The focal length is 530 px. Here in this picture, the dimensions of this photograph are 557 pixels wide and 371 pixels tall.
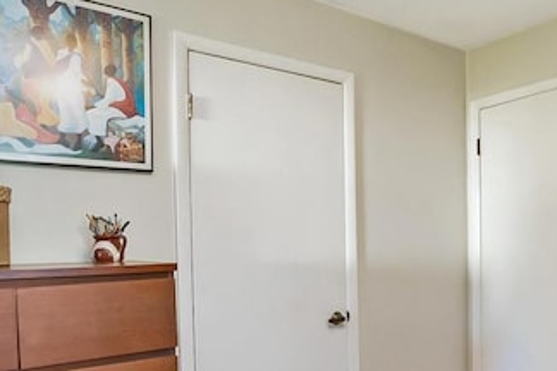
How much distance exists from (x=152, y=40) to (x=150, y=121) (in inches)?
12.5

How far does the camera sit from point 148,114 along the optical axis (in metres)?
2.19

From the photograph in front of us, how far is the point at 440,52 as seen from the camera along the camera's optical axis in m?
3.02

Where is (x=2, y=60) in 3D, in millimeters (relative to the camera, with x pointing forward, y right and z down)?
(1961, -879, -398)

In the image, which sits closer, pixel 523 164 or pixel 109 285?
pixel 109 285

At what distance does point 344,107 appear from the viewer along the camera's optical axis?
265 cm

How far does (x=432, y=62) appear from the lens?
2.98 metres

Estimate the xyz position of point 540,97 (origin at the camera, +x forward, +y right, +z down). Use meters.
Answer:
(2.67, 1.39, -0.47)

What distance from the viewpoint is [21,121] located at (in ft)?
6.46

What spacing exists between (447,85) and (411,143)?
47 centimetres

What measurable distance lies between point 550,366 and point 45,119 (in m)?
2.53

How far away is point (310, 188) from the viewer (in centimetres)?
252

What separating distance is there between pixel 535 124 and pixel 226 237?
1.72m

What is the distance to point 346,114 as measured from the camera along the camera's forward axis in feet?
8.67

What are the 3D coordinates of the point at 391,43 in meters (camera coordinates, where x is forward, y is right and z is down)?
(2.83, 0.61, -0.75)

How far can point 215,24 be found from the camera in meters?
2.36

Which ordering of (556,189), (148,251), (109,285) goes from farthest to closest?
(556,189) → (148,251) → (109,285)

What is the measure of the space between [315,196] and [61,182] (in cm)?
106

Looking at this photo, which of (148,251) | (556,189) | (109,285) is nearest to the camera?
(109,285)

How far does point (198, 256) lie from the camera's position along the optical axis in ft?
7.33

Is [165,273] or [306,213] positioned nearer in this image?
[165,273]

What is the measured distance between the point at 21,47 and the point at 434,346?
2.34m

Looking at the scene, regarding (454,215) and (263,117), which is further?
(454,215)
